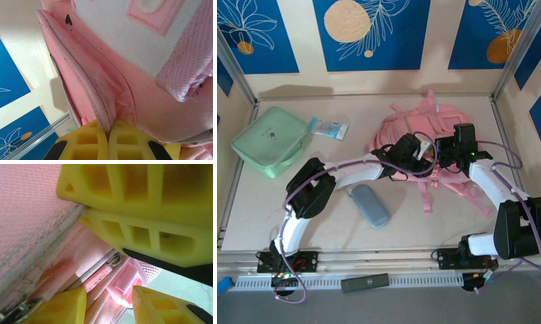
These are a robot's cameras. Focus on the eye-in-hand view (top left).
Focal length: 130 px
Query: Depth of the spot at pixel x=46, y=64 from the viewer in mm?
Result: 540 millimeters
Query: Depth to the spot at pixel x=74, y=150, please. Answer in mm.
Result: 59 millimeters
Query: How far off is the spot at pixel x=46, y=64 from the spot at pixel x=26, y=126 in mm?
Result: 394 millimeters
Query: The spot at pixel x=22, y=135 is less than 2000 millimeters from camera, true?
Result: yes
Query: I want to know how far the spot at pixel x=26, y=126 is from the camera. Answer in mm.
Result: 695 millimeters
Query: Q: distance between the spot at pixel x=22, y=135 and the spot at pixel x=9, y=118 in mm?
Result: 195 millimeters
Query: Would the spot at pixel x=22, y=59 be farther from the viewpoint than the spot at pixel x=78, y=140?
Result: yes
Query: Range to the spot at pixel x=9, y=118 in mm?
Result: 580 millimeters
